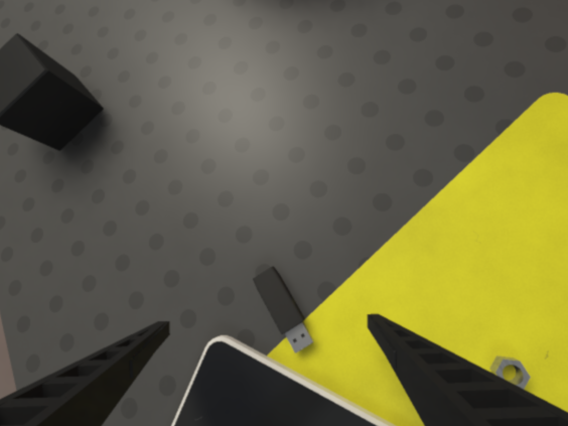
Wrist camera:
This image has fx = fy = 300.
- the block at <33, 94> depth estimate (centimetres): 19.8
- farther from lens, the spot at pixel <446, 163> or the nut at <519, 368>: spot at pixel <446, 163>
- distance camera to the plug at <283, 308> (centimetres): 17.1
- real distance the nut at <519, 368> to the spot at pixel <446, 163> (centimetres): 11.0
